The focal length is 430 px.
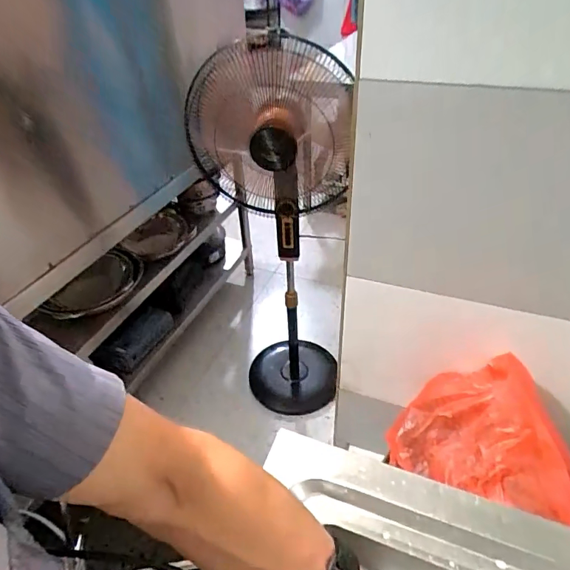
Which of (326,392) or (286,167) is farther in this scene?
(326,392)

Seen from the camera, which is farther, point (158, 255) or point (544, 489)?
point (158, 255)

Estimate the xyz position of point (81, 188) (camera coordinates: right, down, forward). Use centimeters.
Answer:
(-61.2, -29.0, 130.0)

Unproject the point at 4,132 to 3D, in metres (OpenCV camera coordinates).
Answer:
(-0.802, -0.436, 1.235)

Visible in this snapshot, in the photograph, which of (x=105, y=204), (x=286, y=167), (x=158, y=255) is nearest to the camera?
(x=286, y=167)

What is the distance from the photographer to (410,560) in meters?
0.423

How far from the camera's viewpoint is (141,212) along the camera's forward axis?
4.900ft

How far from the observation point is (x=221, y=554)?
308mm

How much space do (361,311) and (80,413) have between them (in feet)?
2.918

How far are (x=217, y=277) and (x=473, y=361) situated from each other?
144.2 centimetres

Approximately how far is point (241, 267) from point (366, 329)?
157.9 centimetres

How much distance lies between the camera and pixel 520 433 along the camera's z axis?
768 mm

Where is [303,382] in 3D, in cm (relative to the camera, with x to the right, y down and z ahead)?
(8.2, 42.0, 186.9)

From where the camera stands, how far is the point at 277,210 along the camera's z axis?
1.219m

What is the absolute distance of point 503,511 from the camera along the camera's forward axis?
43.3 cm

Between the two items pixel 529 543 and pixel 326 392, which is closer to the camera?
pixel 529 543

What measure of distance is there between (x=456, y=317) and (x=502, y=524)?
62.8 centimetres

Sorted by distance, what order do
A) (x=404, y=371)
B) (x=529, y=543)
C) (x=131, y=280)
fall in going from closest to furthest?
1. (x=529, y=543)
2. (x=404, y=371)
3. (x=131, y=280)

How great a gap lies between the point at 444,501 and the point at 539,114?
61.8 centimetres

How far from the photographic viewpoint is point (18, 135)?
1.227 meters

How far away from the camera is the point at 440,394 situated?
35.25 inches

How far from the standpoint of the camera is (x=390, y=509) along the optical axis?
0.444 m

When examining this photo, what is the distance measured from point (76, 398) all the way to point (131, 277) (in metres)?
1.321
